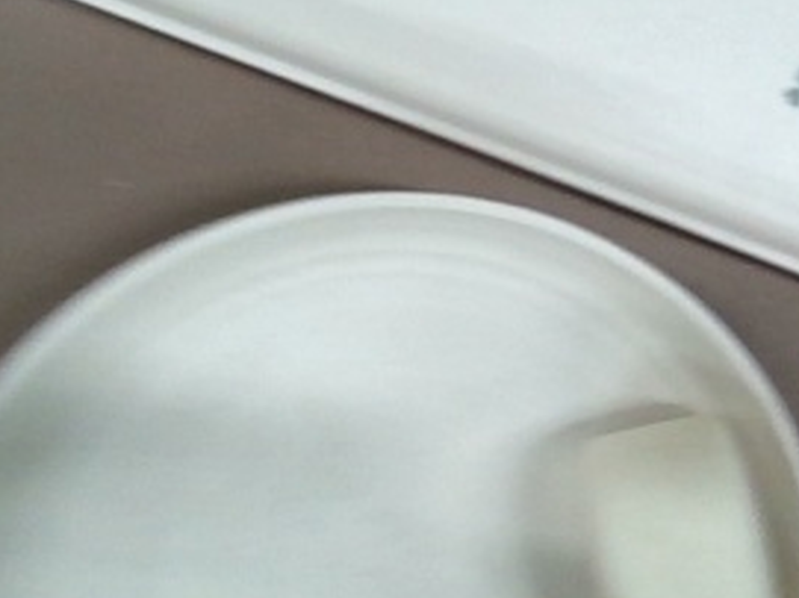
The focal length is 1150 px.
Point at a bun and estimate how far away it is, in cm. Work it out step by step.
Location: (664, 549)
Endpoints: (594, 579), (767, 542)
Size in the image = sqrt((767 - 594)^2 + (579 - 542)^2) = 177 px
True size ≈ 4.0 cm
Distance = focal length * true size / size in the image = 1150 * 4.0 / 177 = 26.0 cm
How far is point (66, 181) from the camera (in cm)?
24.0
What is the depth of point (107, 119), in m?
0.24
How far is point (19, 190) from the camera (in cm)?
23.8
